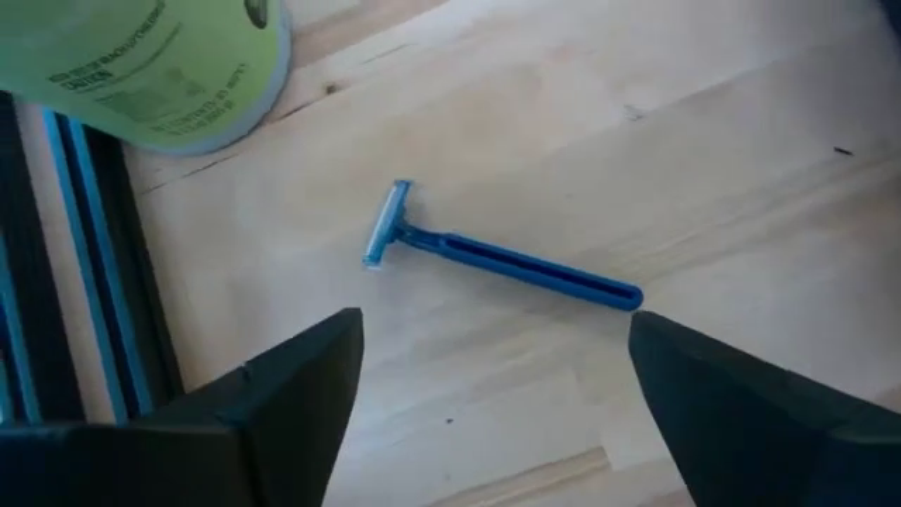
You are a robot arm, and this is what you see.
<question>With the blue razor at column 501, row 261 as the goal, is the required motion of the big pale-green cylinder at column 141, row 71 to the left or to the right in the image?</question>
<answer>Right</answer>
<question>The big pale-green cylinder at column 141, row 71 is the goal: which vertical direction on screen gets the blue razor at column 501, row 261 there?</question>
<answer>Up</answer>
